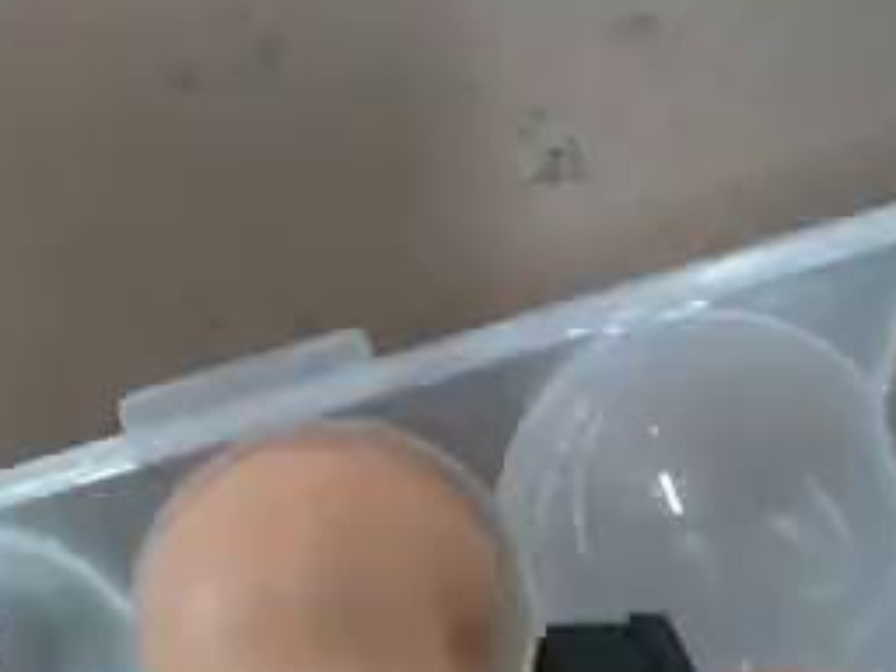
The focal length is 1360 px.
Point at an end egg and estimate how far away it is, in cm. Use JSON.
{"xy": [323, 610], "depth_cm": 14.6}
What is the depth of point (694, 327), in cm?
16.1
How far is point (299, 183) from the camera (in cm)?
19.0
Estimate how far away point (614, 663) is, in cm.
12.2
